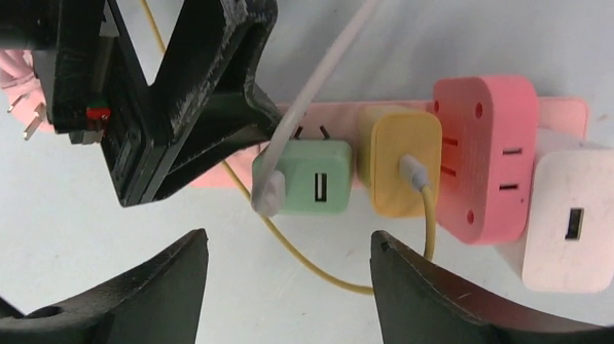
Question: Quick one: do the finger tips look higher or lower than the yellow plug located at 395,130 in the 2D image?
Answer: Lower.

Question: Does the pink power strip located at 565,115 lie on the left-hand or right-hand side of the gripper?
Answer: Right.

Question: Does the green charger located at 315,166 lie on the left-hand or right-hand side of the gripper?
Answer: Right.

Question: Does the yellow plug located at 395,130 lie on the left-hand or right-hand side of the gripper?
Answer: Right.

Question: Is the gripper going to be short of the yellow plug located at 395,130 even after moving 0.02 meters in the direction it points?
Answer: Yes.

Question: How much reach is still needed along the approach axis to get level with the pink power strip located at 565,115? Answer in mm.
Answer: 64 millimeters.

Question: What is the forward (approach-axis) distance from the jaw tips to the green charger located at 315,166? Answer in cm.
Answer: 2.8 centimeters.

